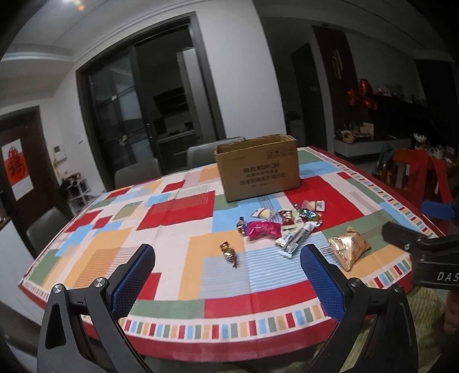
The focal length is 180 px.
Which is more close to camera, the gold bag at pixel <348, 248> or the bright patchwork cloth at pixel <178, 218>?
the gold bag
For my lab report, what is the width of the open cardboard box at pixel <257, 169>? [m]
About 0.230 meters.
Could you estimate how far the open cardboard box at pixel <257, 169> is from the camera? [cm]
Looks like 48.5 centimeters.
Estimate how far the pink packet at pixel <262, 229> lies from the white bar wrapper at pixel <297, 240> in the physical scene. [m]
About 0.075 meters apart.
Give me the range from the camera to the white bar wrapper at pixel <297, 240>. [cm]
Looks like 31.3 centimeters.
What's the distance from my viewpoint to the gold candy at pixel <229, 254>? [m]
I'd say 0.326 meters.
